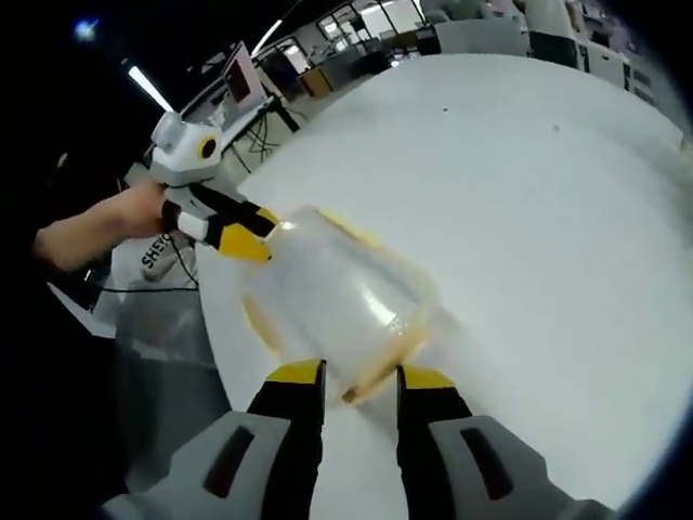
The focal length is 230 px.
In the comparison between the point at (550, 229) and the cabled desk located at (245, 121), the closer to the camera is the point at (550, 229).
A string stretched from the cabled desk located at (245, 121) to the point at (510, 334) would measure 81 cm.
Looking through the camera, the point at (166, 196) is about 16 cm away.
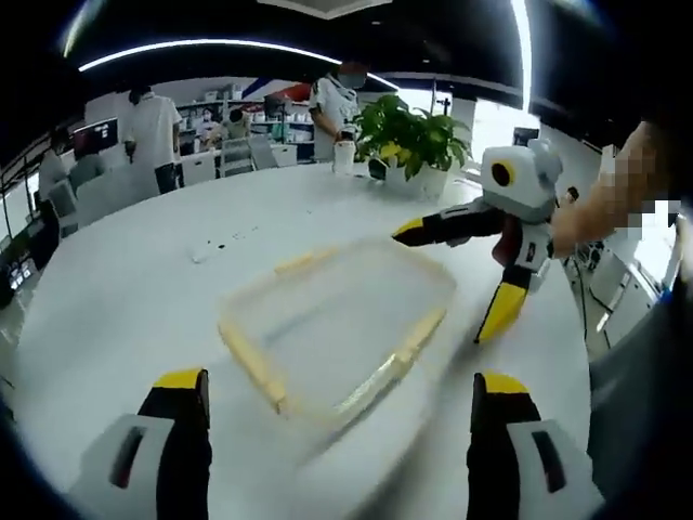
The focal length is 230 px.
In the comparison between the container located at (335, 324) and the potted plant located at (410, 134), the closer to the camera is the container.
A string stretched from the potted plant located at (410, 134) to the container located at (335, 324) would measure 57 cm.
Looking through the camera, the point at (315, 340) is about 21 cm away.
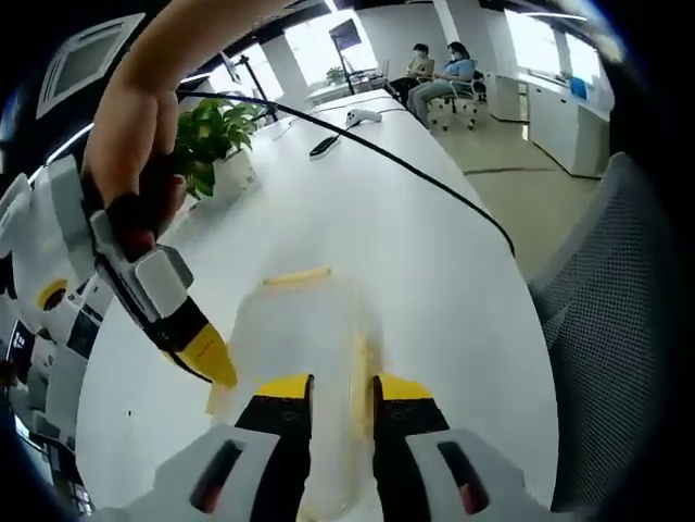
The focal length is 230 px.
In the comparison between the point at (484, 335) and the yellow latch located at (298, 276), the closer to the camera is the point at (484, 335).
A string stretched from the yellow latch located at (298, 276) to the white table located at (434, 250) would measure 17 cm.
Looking through the camera, the potted plant located at (212, 140) is about 41 cm away.
